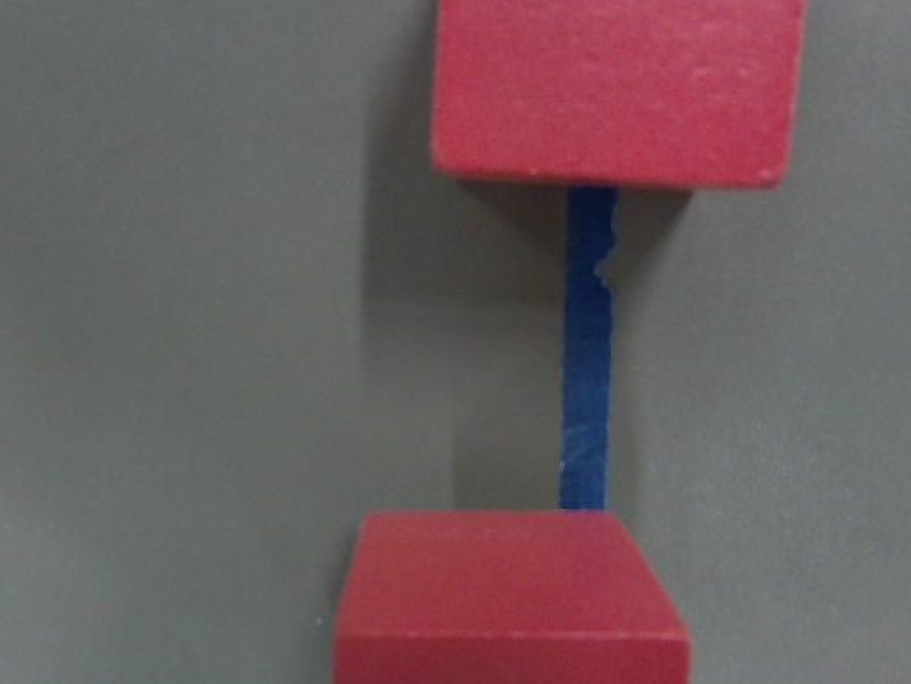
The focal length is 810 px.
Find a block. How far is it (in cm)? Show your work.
Pixel: (500, 631)
Edges: (336, 632), (685, 632)
Span in the image = 685 - 336 = 349 px
True span ≈ 4.9 cm
Distance = focal length × true span / span in the image = 810 × 4.9 / 349 = 11.4 cm
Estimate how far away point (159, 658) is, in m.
0.192
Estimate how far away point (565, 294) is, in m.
0.171
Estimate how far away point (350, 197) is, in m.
0.172
